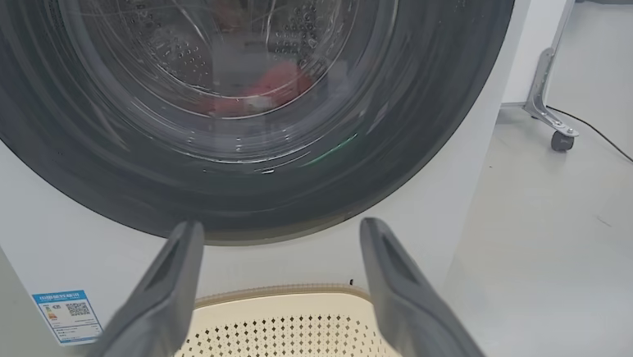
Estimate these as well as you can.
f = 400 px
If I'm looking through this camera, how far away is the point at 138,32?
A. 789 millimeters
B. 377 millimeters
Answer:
B. 377 millimeters
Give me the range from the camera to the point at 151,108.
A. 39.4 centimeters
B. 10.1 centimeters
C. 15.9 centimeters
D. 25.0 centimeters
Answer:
A. 39.4 centimeters
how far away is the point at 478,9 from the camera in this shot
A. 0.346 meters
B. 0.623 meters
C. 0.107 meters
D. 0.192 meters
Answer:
A. 0.346 meters
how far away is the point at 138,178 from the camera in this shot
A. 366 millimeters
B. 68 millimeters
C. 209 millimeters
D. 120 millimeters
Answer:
A. 366 millimeters
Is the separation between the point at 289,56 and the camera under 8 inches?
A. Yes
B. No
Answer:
B. No
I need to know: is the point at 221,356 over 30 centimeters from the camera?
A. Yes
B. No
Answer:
A. Yes
